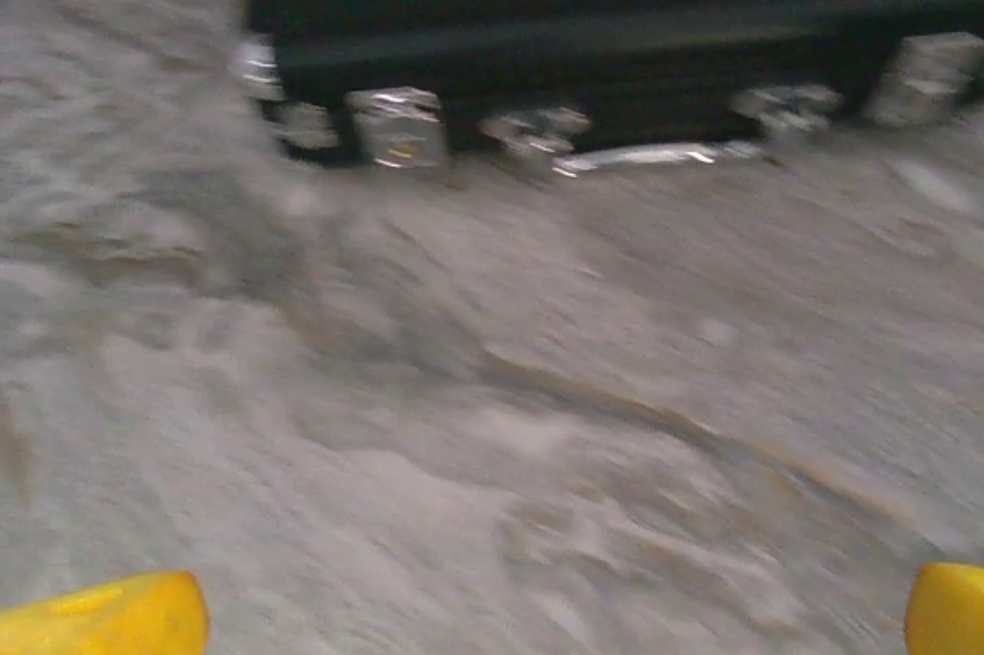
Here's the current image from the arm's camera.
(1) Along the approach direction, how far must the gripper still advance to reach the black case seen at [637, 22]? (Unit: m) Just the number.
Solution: 0.189
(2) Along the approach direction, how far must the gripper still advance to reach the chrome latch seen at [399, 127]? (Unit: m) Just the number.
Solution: 0.192
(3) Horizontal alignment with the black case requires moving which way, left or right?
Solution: right
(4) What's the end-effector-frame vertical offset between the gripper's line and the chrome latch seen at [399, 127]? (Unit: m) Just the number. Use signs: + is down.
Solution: -0.033
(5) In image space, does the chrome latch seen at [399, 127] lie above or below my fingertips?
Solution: above
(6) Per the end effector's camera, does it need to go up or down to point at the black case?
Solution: up
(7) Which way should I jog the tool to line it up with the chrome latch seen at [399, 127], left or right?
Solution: left
